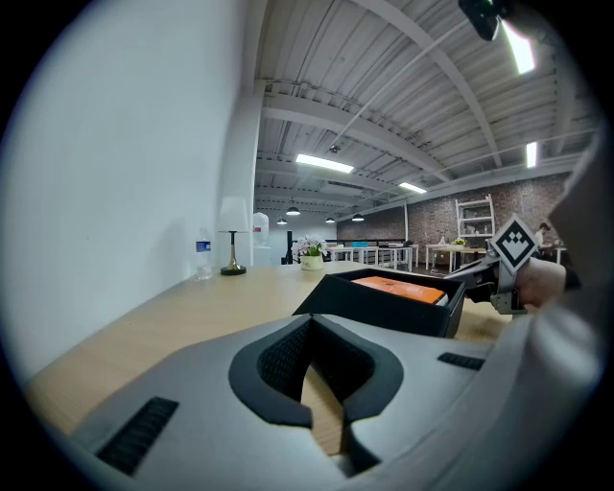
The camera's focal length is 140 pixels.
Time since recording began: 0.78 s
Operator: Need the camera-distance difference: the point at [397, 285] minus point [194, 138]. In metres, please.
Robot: -0.276
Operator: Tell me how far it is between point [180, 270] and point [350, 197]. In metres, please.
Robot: 4.887
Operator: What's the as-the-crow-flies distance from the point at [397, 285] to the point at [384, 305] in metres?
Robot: 0.074
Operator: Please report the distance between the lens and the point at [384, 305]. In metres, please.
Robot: 0.145
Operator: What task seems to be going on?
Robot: Someone seems to be using hand-held grippers to handle a black box with something orange in it.
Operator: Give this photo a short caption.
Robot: Gripper view of a desk in an open workspace
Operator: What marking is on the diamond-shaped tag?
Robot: It has a black-and-white pattern of small squares inside a dark diamond with a white border.
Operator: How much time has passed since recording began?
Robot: 0.78 seconds have passed since recording began.
